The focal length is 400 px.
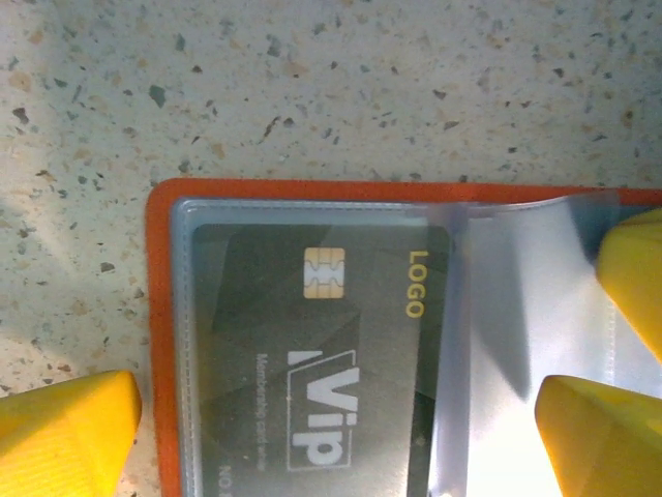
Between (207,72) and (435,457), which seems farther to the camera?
(435,457)

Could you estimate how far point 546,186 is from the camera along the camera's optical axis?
4.02 inches

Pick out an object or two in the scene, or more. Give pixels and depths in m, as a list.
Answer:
- card holder (497, 331): 0.101 m

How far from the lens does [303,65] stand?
0.089 metres

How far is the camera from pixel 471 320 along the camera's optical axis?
10.0 cm

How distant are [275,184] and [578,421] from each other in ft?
0.262

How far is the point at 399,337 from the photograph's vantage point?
3.92 inches

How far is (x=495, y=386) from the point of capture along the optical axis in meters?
0.104

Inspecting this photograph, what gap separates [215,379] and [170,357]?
1.2 centimetres

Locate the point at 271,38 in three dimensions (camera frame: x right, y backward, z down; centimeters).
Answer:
(-1.3, -8.7, -4.6)

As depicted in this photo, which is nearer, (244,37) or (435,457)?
(244,37)

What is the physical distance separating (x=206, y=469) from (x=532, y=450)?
87 millimetres

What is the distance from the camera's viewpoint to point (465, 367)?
10.2cm

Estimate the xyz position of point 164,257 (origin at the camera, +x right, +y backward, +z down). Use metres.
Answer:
(-0.038, -0.092, 0.002)

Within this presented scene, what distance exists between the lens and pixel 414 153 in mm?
97

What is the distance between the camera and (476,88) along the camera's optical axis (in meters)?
0.096
